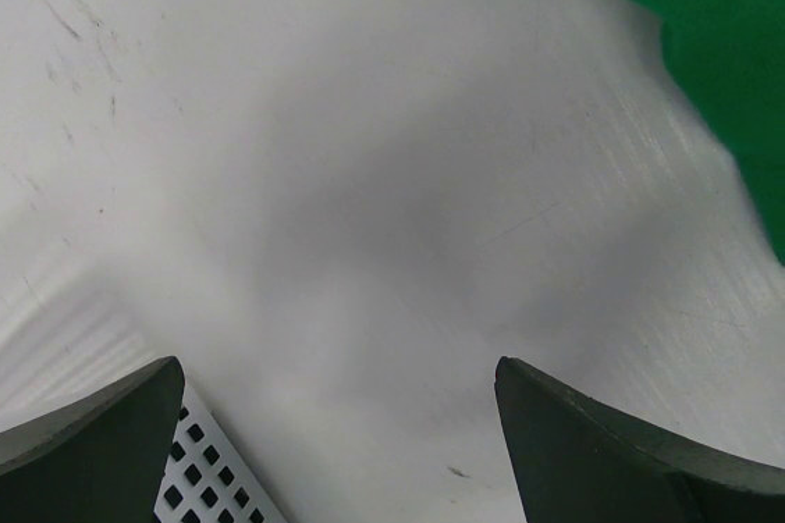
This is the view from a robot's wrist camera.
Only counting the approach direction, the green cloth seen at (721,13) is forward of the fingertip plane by 1.3 in.
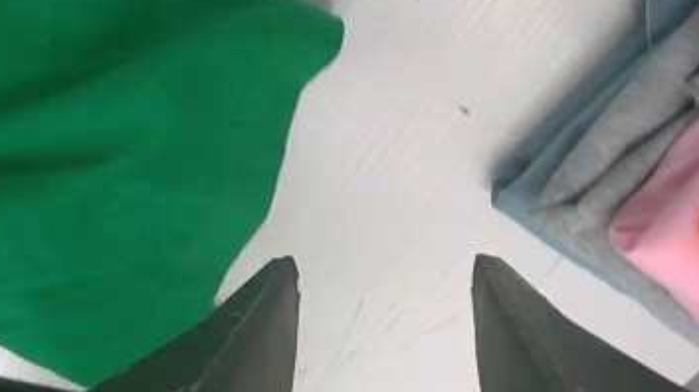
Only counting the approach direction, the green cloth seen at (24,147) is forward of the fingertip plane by 2.4 in.
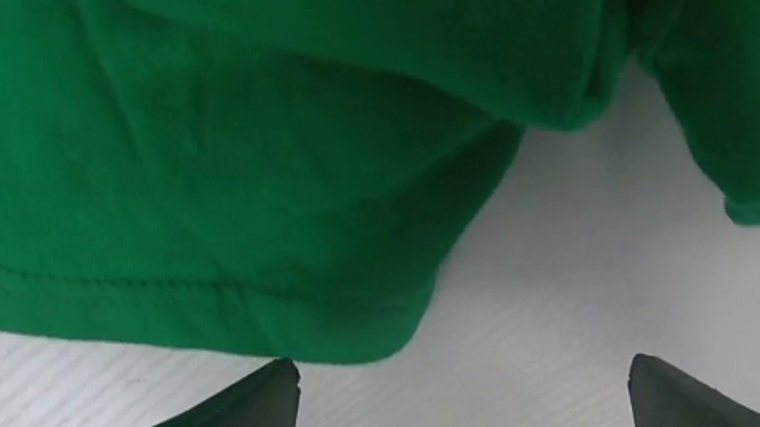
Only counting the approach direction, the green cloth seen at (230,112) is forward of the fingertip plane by 1.3 in.
